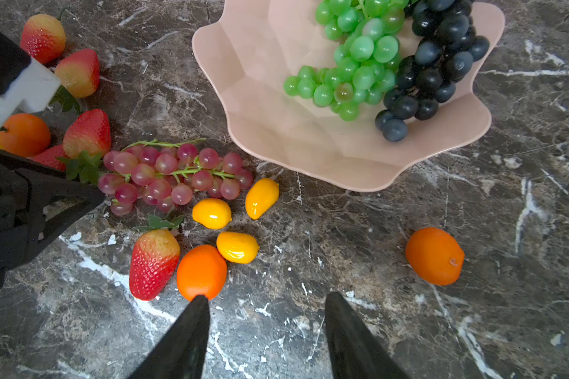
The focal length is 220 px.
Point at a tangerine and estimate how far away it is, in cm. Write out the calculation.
Pixel: (434, 253)
Edges: (426, 280), (443, 230)
Size in the image = sqrt((443 - 426)**2 + (280 - 230)**2) = 53 px
Physical size ~ 4.2 cm
Depth = focal length * physical size / size in the image = 220 * 4.2 / 53 = 17.4 cm
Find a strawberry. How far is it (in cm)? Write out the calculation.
Pixel: (77, 70)
Edges: (63, 85), (98, 63)
Size in the image = sqrt((98 - 63)**2 + (85 - 63)**2) = 41 px
Physical size ~ 4.3 cm
Depth = focal length * physical size / size in the image = 220 * 4.3 / 41 = 23.1 cm
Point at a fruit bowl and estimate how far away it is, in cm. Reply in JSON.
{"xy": [266, 37], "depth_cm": 24.0}
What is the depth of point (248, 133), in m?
0.18
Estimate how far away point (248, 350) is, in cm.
19.9
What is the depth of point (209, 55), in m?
0.20
